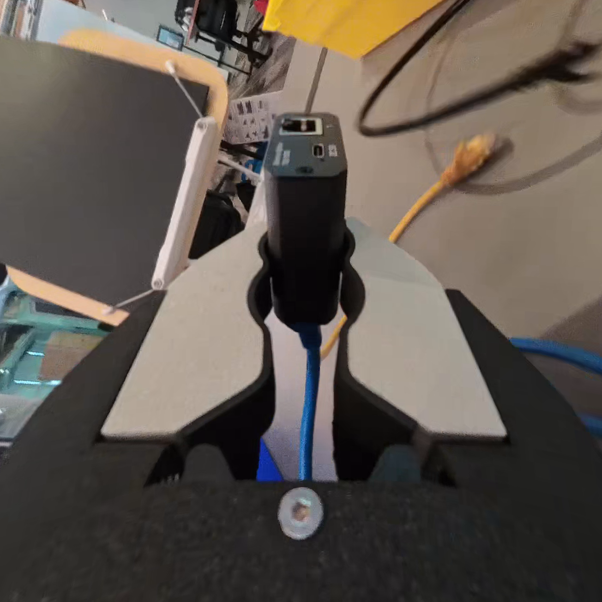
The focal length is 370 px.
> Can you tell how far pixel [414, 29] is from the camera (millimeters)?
It's 287 millimetres away.
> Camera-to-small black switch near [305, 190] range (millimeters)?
About 88 millimetres from the camera.
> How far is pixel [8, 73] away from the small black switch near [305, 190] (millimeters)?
Just about 609 millimetres.
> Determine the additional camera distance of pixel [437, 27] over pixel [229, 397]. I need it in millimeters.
Estimated 175 millimetres.
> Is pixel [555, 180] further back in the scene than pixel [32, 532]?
yes
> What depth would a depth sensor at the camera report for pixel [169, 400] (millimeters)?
71 millimetres.
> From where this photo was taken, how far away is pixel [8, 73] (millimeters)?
466 millimetres, roughly.
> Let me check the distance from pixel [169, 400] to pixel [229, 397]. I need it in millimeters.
Roughly 11 millimetres.
